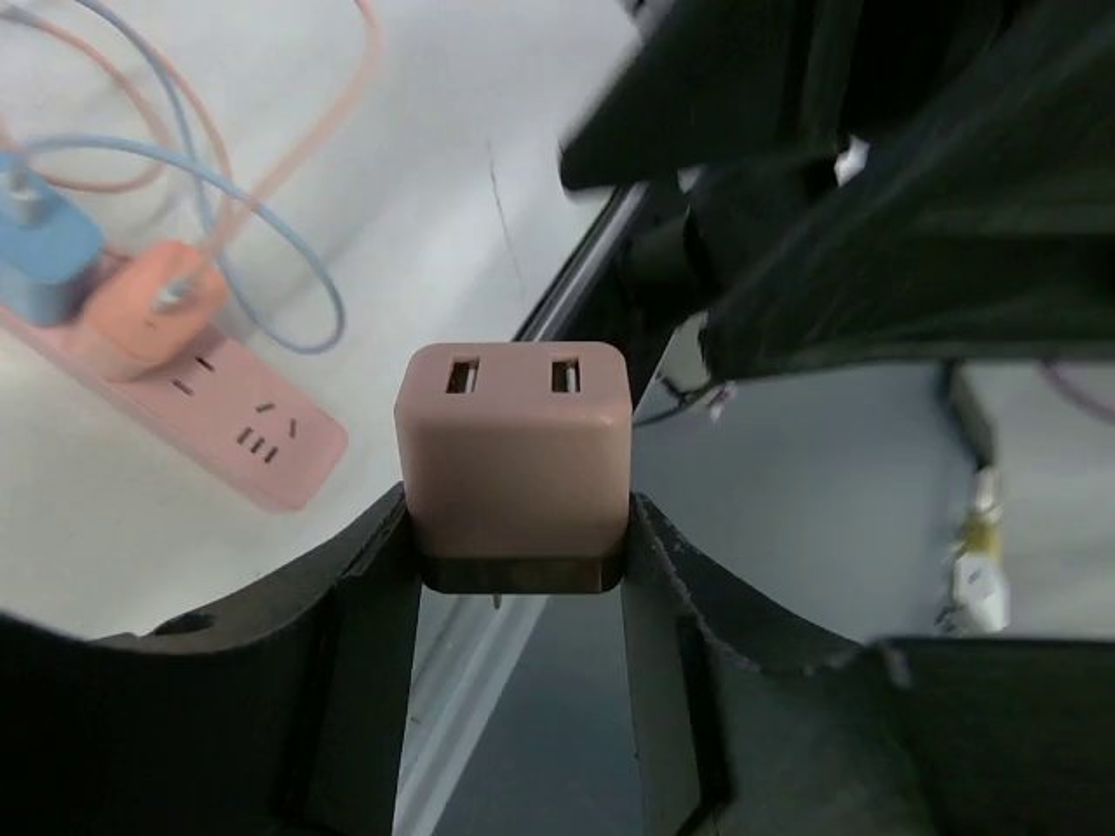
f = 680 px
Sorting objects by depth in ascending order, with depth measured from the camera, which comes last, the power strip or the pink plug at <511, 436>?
the power strip
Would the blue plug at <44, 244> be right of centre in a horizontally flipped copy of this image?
yes
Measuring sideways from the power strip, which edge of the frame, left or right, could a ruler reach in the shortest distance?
left
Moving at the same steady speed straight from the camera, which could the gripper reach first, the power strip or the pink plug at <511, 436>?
the pink plug
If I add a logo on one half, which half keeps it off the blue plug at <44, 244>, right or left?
right
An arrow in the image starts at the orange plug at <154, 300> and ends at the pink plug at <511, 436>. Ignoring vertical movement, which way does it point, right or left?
right
